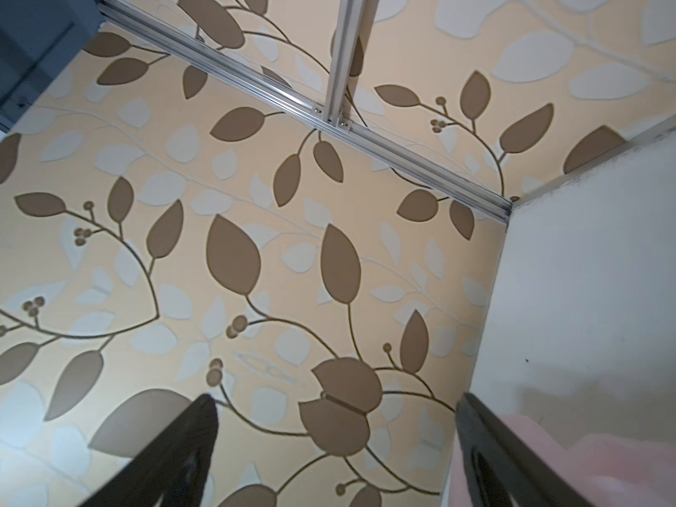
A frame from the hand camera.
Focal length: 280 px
<question>What's the depth to pixel x=316, y=437, in cm?</question>
<answer>About 50.3 centimetres.</answer>
<question>What's the z-distance of pixel x=323, y=410 from the camera, in cm?</question>
<answer>Approximately 51.3 centimetres.</answer>
<question>Next, the distance between pixel x=291, y=189 and pixel x=107, y=404. Answer in cm.</question>
<answer>Looks like 46.7 centimetres.</answer>
<question>How far away from the viewer does pixel x=620, y=371 sit, in cm?</question>
<answer>Its depth is about 28.6 centimetres.</answer>
<question>Which one is deeper in the image, pixel x=107, y=404 or pixel x=114, y=127?</question>
<answer>Pixel x=114, y=127 is deeper.</answer>
<question>Pixel x=620, y=371 to pixel x=114, y=127, how far, in cm?</question>
<answer>Roughly 84.6 centimetres in a straight line.</answer>
<question>How far from the camera would you say pixel x=291, y=189 is, in cm?</question>
<answer>The camera is 58.7 centimetres from pixel x=291, y=189.</answer>
